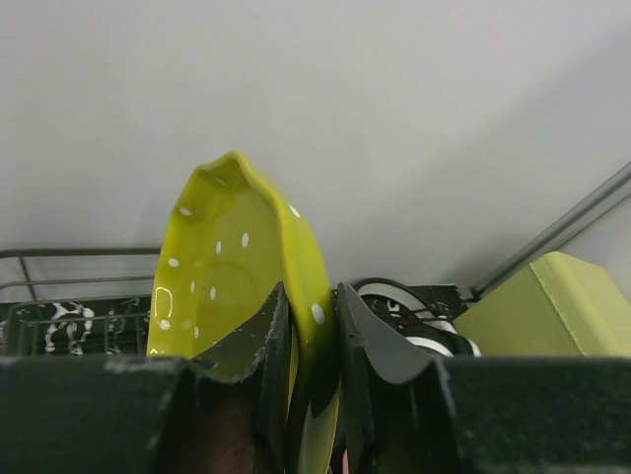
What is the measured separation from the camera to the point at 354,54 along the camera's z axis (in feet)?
0.904

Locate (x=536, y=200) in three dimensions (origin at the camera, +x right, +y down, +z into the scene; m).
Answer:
(0.299, -0.055, 0.526)

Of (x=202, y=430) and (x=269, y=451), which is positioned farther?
(x=269, y=451)

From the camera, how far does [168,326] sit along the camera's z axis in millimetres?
240

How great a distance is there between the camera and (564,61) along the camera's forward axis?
0.334m

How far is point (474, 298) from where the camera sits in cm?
72.4

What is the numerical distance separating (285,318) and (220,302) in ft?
0.400

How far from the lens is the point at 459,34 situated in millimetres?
285

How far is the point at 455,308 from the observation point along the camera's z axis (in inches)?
26.05

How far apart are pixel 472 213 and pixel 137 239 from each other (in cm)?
40.5

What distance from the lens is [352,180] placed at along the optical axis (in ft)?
1.271

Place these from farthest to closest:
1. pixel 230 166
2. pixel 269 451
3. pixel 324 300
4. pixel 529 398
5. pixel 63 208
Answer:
pixel 63 208 > pixel 230 166 > pixel 324 300 > pixel 269 451 > pixel 529 398

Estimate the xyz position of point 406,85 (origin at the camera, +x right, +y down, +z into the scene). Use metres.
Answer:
(0.070, -0.125, 0.310)

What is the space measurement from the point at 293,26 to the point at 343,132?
0.104 meters

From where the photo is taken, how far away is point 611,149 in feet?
1.549

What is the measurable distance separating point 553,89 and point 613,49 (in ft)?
0.173

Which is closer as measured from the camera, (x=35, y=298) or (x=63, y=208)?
(x=63, y=208)

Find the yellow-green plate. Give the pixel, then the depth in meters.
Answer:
(237, 276), 0.208 meters
